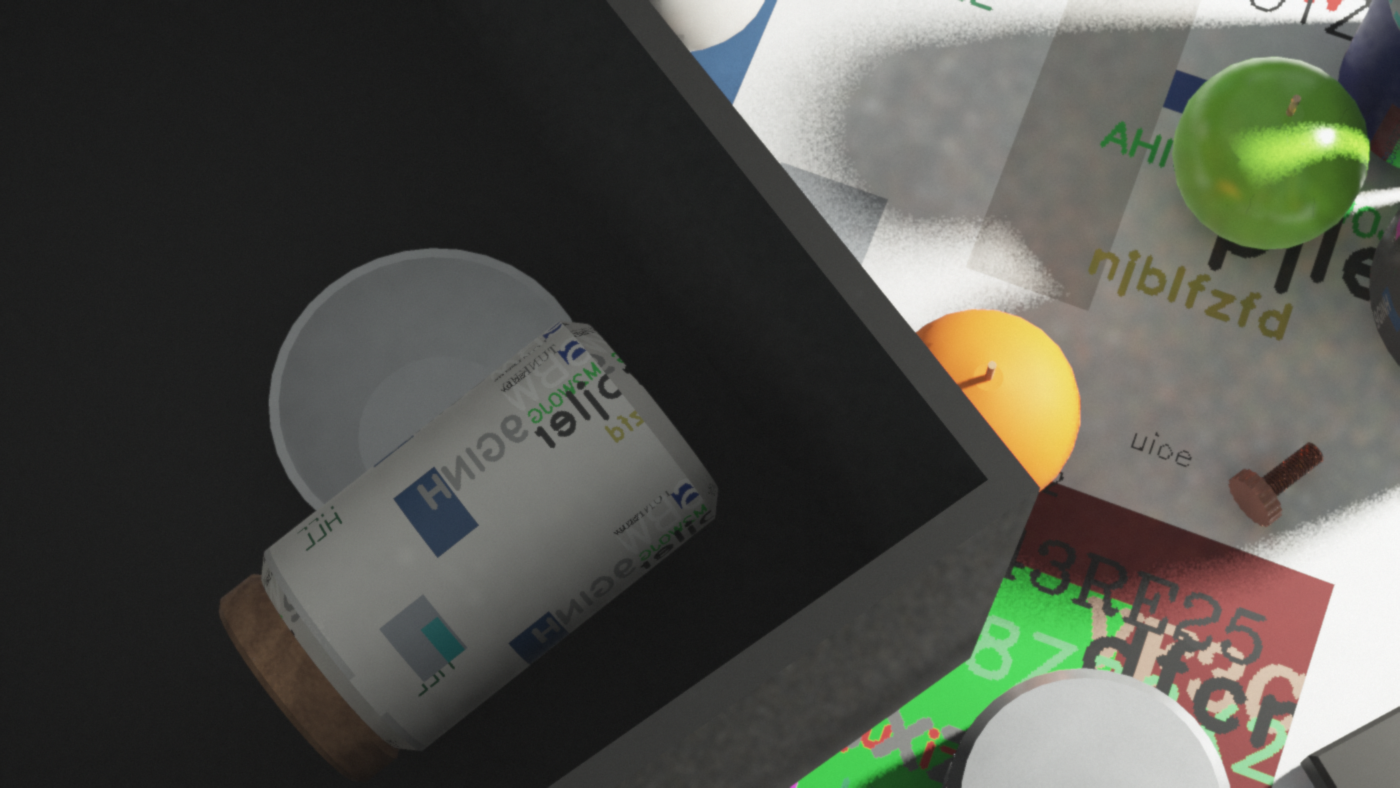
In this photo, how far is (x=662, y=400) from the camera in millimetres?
818

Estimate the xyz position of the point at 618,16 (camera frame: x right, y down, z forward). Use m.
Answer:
(-0.022, -0.102, 0.679)

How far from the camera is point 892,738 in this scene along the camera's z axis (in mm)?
782

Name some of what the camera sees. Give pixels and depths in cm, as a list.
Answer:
- bolt (1268, 487): 79.1 cm

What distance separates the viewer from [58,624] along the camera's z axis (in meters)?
0.791

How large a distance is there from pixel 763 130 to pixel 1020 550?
17.0 cm

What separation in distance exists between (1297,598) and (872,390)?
7.85 inches

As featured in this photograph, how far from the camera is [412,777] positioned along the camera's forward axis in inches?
30.48

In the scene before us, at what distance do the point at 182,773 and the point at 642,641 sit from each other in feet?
0.484

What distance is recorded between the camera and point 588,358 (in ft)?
2.292

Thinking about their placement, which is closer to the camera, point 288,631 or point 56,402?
point 288,631

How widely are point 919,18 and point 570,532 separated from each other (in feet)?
0.885

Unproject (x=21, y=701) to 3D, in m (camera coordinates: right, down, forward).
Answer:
(-0.211, 0.096, 0.782)

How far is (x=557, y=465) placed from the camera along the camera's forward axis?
0.690m

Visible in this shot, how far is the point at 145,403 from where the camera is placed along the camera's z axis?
2.680ft

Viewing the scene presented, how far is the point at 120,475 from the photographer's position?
0.808 metres

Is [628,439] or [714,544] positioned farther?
[714,544]
